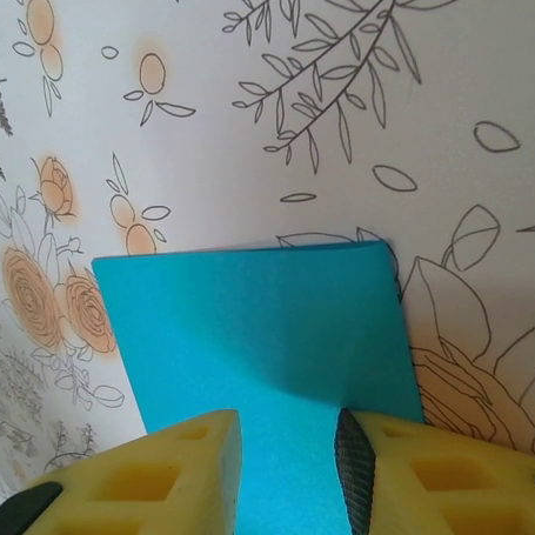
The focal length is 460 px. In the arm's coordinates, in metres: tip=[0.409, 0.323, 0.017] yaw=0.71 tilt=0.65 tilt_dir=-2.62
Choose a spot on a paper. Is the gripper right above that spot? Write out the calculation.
Paper: pixel (255, 323)
Going straight down, the gripper lands at: (311, 415)
Error right in the picture ≈ -0.014 m
Error up in the picture ≈ 0.017 m
Picture right, in the arm's axes = (cos(yaw), sin(yaw)) = (cos(0.71), sin(0.71)) = (0.758, 0.652)
Picture up, in the arm's axes = (-sin(yaw), cos(yaw)) = (-0.652, 0.758)
Move = error right × picture right + error up × picture up = -0.014 × (0.758, 0.652) + 0.017 × (-0.652, 0.758) = (-0.022, 0.004) m
Goal = tip + move = (0.409, 0.323) + (-0.022, 0.004) = (0.387, 0.327) m
Length of the move = √((-0.022)² + 0.004²) = 0.022 m
Lined up (within 0.02 m)? 0.022 ≥ 0.02, so no
